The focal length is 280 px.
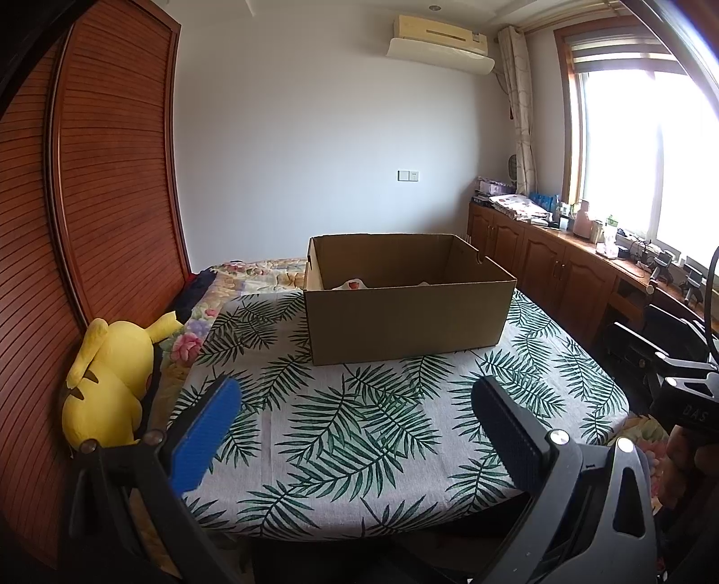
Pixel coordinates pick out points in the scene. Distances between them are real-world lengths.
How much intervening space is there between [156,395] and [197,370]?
1.109 ft

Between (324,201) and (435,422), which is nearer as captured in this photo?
(435,422)

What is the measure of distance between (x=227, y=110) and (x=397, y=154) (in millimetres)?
1388

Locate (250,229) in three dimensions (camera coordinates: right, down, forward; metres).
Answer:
(-0.865, -0.556, 2.072)

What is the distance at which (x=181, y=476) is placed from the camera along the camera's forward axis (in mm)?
56

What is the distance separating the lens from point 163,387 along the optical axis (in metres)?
0.56

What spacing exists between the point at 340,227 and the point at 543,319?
189.0 cm

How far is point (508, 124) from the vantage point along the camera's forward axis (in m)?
1.86

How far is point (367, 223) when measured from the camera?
2.20 metres

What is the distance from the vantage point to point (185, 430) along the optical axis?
6.8 cm

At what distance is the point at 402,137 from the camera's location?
188.4cm

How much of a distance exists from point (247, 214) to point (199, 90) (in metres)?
1.18

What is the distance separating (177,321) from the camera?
2.061ft

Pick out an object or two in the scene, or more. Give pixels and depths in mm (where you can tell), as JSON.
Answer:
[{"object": "window", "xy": [652, 148]}, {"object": "bench", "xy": [405, 449], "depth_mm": 264}, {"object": "wardrobe", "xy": [113, 180]}, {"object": "leaf-print cloth", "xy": [360, 427], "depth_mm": 293}, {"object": "yellow plush toy", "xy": [108, 382]}, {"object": "open cardboard box", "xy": [405, 324], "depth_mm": 364}]

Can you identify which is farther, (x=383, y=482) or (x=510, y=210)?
(x=510, y=210)

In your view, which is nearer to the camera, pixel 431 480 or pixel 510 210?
pixel 431 480

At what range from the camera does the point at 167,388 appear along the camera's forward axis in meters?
0.55

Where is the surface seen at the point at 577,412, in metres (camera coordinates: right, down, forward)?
(0.307, 0.159, 0.268)
